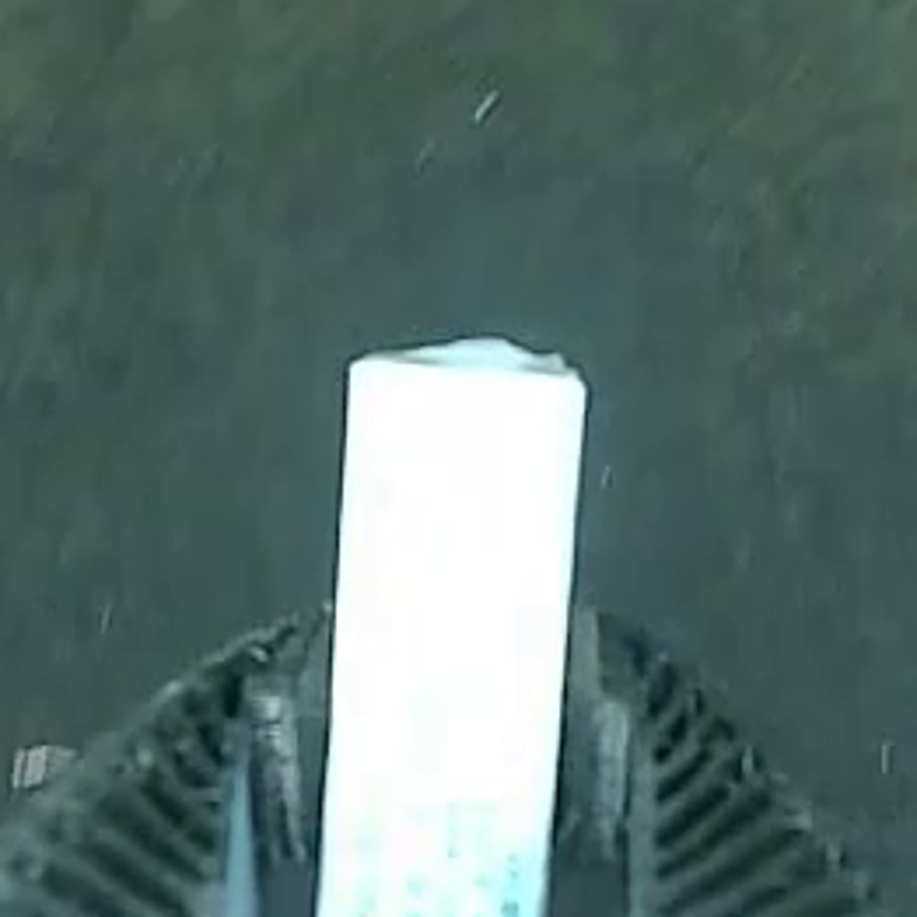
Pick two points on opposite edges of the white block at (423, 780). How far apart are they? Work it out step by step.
Actual size ≈ 1.8 cm
Opposite edges: (325, 774), (556, 789)
Size in the image = √((556 − 325)² + (789 − 774)²) = 231 px
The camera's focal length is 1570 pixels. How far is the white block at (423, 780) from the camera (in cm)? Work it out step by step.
Distance = focal length × actual size / size in the image = 1570 × 1.8 / 231 = 12.2 cm
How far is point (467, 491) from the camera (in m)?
0.120
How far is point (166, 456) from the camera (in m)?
0.209
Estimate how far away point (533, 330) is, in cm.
20.6
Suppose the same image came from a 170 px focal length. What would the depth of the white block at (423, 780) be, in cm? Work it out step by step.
Distance = focal length × actual size / size in the image = 170 × 1.8 / 231 = 1.3 cm
